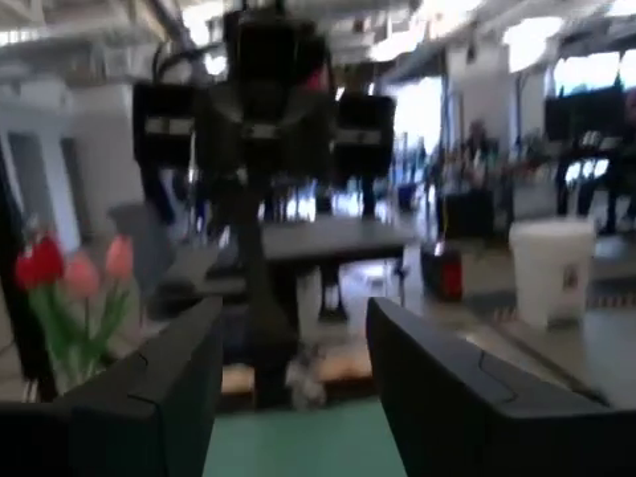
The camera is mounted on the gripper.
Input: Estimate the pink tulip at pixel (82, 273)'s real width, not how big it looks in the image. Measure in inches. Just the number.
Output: 1.3
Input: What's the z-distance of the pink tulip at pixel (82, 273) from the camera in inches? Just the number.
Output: 18.1
